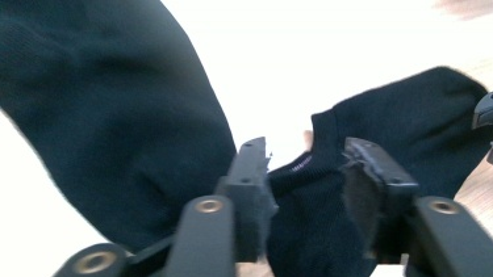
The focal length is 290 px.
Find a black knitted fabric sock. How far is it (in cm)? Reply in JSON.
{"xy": [109, 101], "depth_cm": 12.4}
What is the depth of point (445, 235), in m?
0.057
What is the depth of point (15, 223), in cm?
11.1
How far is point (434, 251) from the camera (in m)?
0.057
